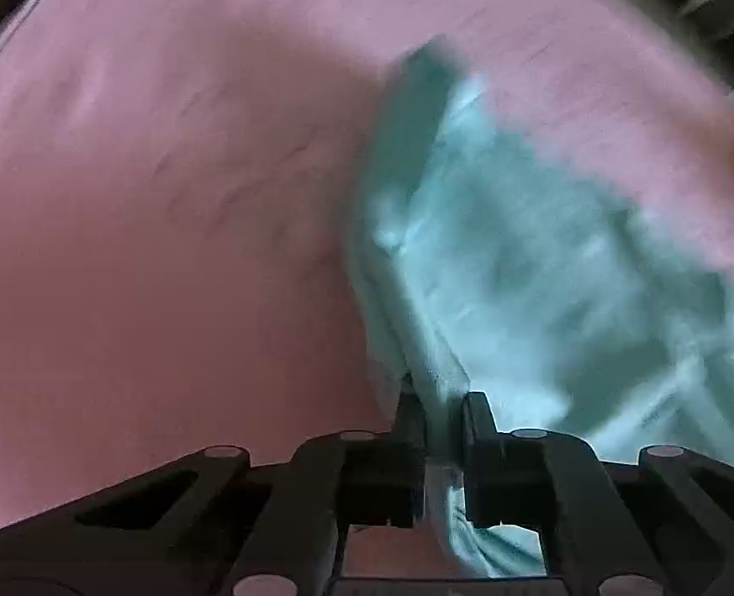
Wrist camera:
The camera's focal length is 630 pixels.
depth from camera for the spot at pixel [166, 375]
Around 187 mm

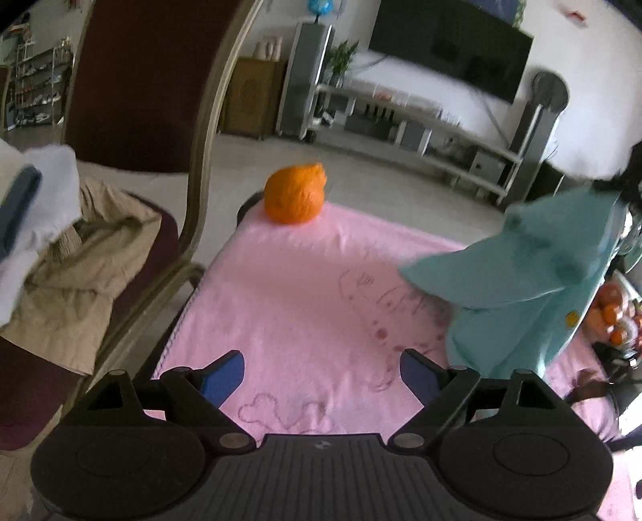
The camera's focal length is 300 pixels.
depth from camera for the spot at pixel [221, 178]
Around 1387 mm

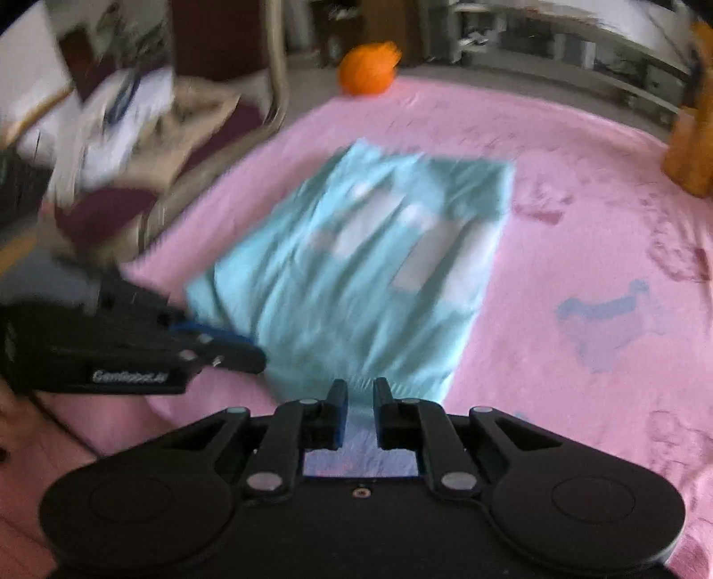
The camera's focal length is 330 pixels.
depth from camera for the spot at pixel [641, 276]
Around 200 mm

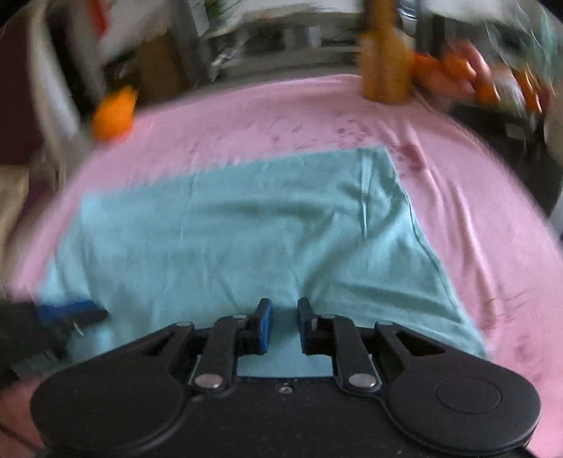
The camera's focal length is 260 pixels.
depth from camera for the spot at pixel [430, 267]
Around 184 mm

